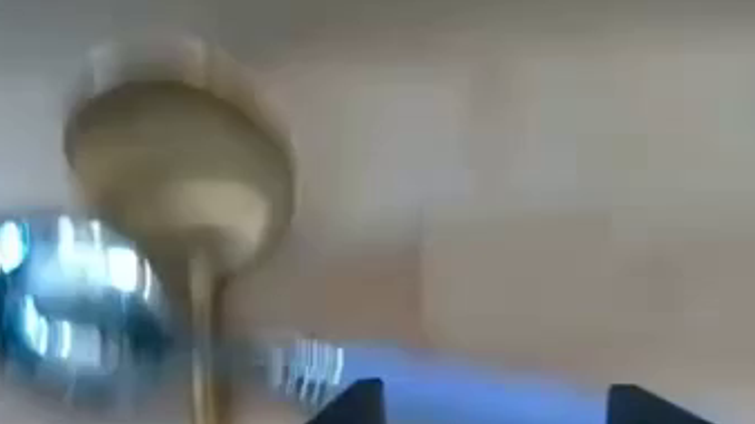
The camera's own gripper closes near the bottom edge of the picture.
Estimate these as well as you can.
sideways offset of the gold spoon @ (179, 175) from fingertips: left 59 mm
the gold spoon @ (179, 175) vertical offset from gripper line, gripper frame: up 29 mm
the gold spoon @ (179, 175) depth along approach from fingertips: 34 mm
